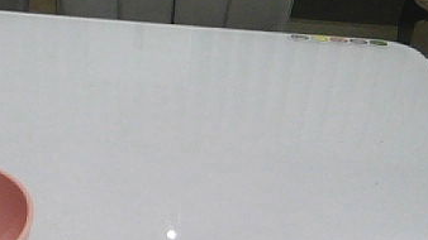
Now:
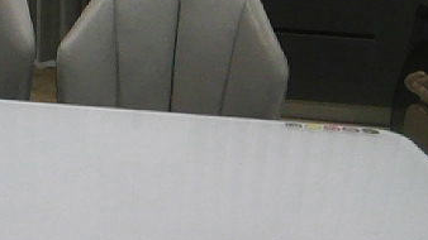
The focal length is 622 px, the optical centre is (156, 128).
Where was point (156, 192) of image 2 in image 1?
[158, 102]
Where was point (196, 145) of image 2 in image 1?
[199, 57]
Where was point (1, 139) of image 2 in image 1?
[0, 49]
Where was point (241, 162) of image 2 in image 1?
[244, 73]
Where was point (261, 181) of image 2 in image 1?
[265, 91]
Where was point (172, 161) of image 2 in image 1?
[175, 71]
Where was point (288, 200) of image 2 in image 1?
[291, 109]
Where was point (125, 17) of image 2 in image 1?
out of view
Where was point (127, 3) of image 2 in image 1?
out of view
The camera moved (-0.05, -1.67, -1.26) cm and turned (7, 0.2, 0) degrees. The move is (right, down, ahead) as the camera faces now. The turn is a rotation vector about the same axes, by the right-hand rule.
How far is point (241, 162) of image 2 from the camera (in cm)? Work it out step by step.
In image 1: (244, 73)
Lens distortion: small
Without the rotation = (244, 73) rotated by (-7, -0.2, 0) degrees = (241, 149)
Parallax in y = 149 - 162 = -13 px
Pixels from centre = 149 - 128 = 21 px
Depth = (focal length * move down - pixels from centre * move ahead) / parallax = (622 * (-1.67) - 21 * (-1.26)) / (-13) = (-1038.74 - (-26.46)) / (-13) = -1012.28 / (-13) = 77.9 cm
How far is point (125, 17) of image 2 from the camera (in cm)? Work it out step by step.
In image 1: out of view, so can't triangulate
Depth ~ 135.3 cm
